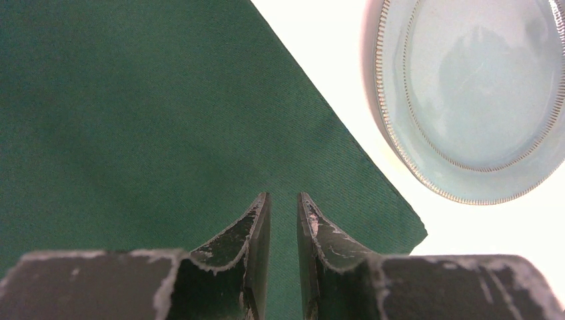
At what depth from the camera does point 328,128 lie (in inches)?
7.67

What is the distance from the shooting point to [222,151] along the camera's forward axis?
17.8 centimetres

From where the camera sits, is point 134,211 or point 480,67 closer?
point 134,211

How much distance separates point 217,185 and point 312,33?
116mm

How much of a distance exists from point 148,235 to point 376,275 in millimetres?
172

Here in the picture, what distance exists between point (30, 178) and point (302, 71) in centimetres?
16.6

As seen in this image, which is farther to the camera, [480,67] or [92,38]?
[480,67]

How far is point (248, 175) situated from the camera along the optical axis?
0.18 m

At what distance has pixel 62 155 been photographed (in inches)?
6.14

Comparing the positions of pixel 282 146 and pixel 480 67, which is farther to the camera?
pixel 480 67

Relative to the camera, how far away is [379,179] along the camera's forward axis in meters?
0.21

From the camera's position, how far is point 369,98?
0.20 meters

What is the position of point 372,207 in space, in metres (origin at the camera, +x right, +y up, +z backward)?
(0.060, -0.033, -0.204)

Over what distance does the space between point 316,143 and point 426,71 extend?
0.10 metres

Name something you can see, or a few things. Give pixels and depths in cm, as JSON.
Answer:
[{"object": "bare table", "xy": [333, 53], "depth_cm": 19.3}]

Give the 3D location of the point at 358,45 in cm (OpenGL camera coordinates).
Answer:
(4.9, 8.0, -19.7)

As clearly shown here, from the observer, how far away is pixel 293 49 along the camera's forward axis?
0.610 ft

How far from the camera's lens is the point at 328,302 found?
54 millimetres
